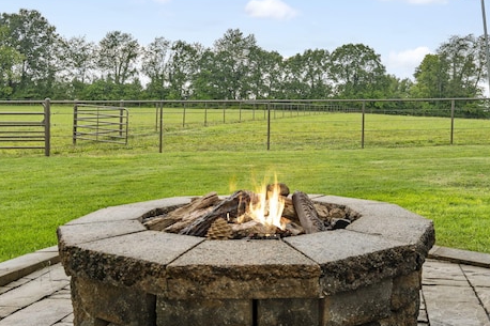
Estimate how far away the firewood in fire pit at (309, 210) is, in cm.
225.6
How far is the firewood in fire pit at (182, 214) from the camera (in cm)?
228.8
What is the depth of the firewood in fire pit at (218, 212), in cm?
217.2
